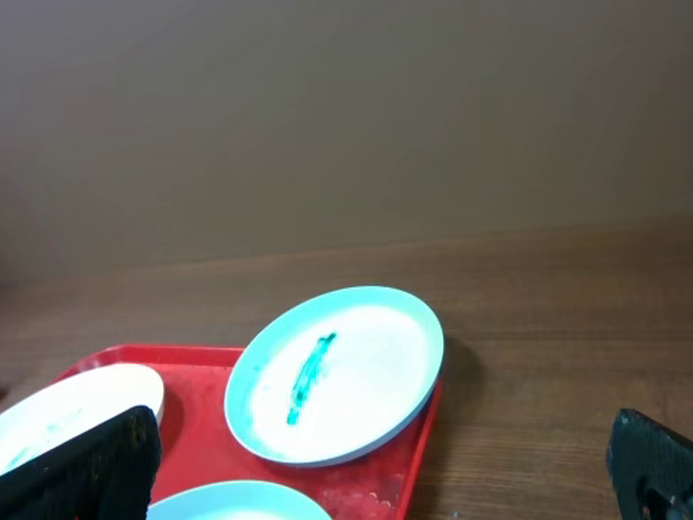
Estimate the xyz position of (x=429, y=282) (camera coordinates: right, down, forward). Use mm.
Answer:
(95, 25, 527)

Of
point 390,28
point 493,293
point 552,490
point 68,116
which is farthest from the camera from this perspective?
point 68,116

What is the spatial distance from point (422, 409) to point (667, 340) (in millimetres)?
201

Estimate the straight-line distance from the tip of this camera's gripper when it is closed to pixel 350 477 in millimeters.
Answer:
242

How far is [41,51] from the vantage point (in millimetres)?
683

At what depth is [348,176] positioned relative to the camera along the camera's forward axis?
63.1 centimetres

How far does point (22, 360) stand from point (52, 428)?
0.22 meters

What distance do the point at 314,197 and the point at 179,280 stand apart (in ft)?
0.81

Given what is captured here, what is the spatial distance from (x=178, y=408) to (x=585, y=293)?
1.285 ft

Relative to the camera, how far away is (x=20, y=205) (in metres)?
0.84

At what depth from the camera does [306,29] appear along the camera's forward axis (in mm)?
558

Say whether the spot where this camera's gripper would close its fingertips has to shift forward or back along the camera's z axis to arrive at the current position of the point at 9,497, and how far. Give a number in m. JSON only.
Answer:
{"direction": "back", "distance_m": 0.032}

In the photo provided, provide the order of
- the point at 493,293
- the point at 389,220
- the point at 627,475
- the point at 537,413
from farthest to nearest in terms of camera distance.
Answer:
the point at 389,220 > the point at 493,293 > the point at 537,413 > the point at 627,475

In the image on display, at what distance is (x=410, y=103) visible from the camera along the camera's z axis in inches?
22.07

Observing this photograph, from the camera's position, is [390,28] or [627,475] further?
[390,28]

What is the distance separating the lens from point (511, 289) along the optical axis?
1.543 feet

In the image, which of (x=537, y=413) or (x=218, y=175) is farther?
(x=218, y=175)

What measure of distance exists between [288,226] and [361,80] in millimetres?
236

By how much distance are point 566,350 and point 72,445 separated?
1.209ft

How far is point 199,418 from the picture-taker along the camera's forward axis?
412 mm

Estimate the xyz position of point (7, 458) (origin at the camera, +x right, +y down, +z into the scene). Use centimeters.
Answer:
(-29.2, 17.2, 42.8)

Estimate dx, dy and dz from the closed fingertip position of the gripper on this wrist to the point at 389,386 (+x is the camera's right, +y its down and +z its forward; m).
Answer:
(0.026, 0.063, 0.268)

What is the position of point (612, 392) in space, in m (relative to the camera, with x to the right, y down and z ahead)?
(0.189, 0.094, 0.317)

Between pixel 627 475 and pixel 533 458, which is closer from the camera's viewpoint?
pixel 627 475

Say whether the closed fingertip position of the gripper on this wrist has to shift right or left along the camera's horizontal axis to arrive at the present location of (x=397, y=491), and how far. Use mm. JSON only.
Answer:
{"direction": "right", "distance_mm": 25}

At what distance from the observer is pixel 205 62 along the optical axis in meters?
0.62

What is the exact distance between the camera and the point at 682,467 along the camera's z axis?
0.07 m
